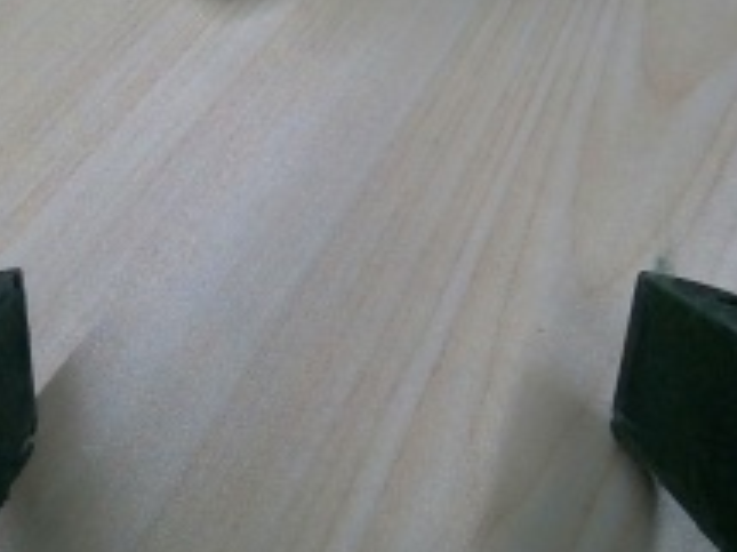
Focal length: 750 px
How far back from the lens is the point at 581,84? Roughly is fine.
It's about 0.14 m away.
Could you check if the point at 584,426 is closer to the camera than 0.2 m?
yes
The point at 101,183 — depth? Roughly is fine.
Estimated at 0.12 m.
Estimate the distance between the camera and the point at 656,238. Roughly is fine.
Roughly 0.12 m from the viewpoint.
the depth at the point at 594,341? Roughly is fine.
Its depth is about 0.12 m.
